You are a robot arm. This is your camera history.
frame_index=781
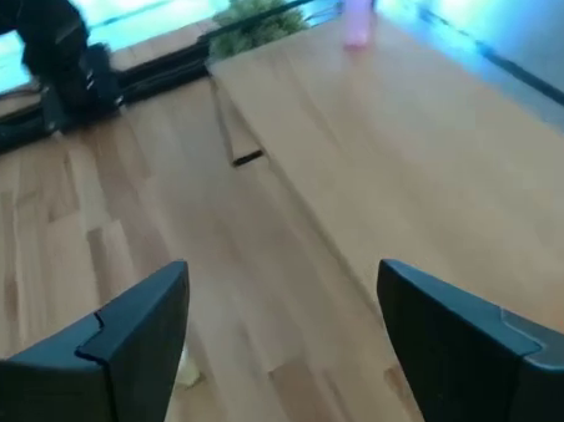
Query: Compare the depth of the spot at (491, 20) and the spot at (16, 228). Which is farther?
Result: The spot at (491, 20).
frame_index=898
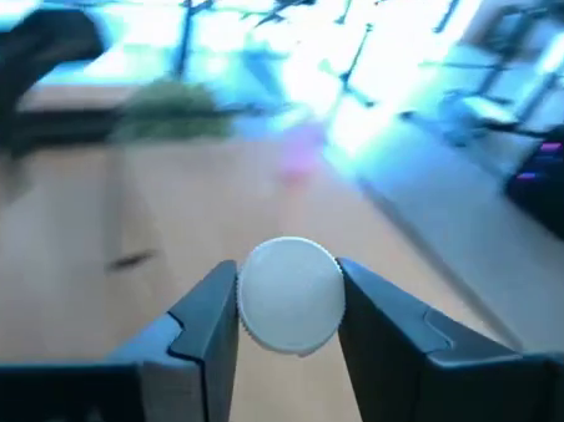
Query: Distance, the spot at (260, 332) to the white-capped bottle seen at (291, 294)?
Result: ~1.1 centimeters.
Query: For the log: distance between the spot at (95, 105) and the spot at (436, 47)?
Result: ~370.4 centimeters.
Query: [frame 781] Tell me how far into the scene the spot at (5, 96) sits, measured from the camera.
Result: ~67.0 centimeters.
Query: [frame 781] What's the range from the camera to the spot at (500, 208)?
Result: ~27.6 centimeters.
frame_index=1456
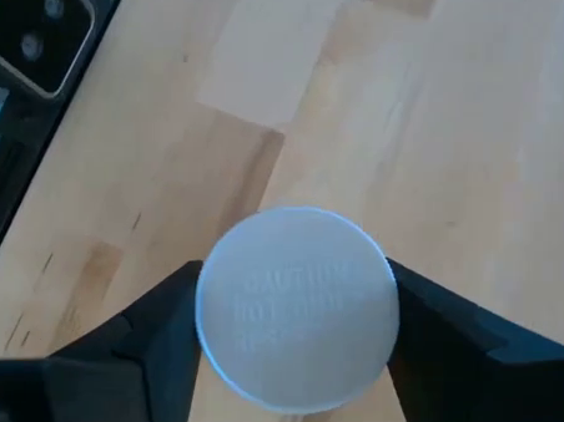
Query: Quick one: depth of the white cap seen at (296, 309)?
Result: ~8.6 centimeters.
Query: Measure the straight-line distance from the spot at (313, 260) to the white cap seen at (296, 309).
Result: ~1.1 centimeters.
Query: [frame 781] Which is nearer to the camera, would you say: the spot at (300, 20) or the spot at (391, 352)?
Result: The spot at (391, 352).
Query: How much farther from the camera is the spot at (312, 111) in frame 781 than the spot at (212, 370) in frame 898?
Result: 28.5 centimeters.
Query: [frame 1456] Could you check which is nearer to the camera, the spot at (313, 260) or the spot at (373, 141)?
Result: The spot at (313, 260).
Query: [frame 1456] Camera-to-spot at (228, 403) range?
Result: ~15.1 centimeters.
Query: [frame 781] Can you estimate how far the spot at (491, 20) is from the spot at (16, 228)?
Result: ~236.2 centimeters.
